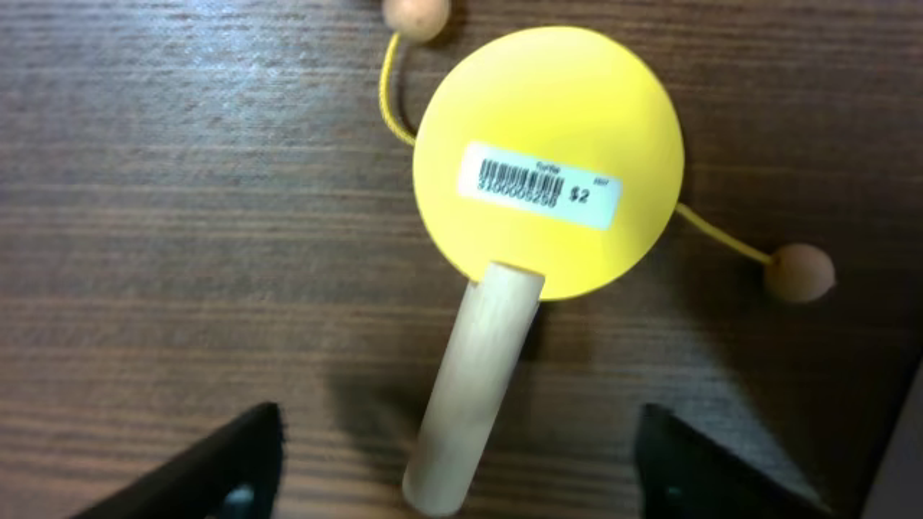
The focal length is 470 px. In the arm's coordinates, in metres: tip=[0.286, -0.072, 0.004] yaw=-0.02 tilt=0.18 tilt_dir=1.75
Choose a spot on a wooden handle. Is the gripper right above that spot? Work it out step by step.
Wooden handle: pixel (469, 389)
Going straight down, the gripper lands at: (459, 416)
Gap right in the image ~ 0.003 m
Gap up in the image ~ 0.006 m
Image right, in the arm's axes = (cos(yaw), sin(yaw)) = (cos(-0.02), sin(-0.02)) = (1.000, -0.020)
Image up, in the arm's axes = (-sin(yaw), cos(yaw)) = (0.020, 1.000)
Move = gap right * image right + gap up * image up = 0.003 * (1.000, -0.020) + 0.006 * (0.020, 1.000) = (0.003, 0.006) m
Goal = tip + move = (0.286, -0.072) + (0.003, 0.006) = (0.289, -0.066) m
Distance to move = sqrt(0.003**2 + 0.006**2) = 0.007 m
Lined up (within 0.02 m)? 0.007 < 0.02, so yes
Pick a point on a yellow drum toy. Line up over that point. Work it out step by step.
Yellow drum toy: pixel (548, 144)
Going straight down, the gripper lands at: (459, 416)
Gap right in the image ~ 0.017 m
Gap up in the image ~ 0.055 m
Image right, in the arm's axes = (cos(yaw), sin(yaw)) = (cos(-0.02), sin(-0.02)) = (1.000, -0.020)
Image up, in the arm's axes = (-sin(yaw), cos(yaw)) = (0.020, 1.000)
Move = gap right * image right + gap up * image up = 0.017 * (1.000, -0.020) + 0.055 * (0.020, 1.000) = (0.018, 0.055) m
Goal = tip + move = (0.286, -0.072) + (0.018, 0.055) = (0.304, -0.017) m
Distance to move = sqrt(0.018**2 + 0.055**2) = 0.058 m
Already lined up (within 0.02 m)? 0.058 >= 0.02, so no
